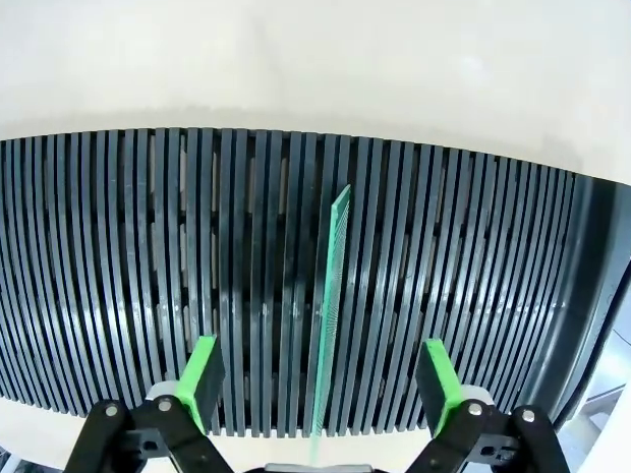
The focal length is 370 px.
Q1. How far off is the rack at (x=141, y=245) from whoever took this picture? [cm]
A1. Its depth is about 16.7 centimeters.

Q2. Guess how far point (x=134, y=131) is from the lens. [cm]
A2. 15.4 centimeters, roughly.

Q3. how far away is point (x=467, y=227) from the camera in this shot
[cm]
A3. Approximately 18.5 centimeters.

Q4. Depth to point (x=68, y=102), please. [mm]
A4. Maybe 160 millimeters.

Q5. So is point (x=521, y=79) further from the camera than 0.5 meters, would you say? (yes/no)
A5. No.

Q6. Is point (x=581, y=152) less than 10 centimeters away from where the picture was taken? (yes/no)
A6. No.

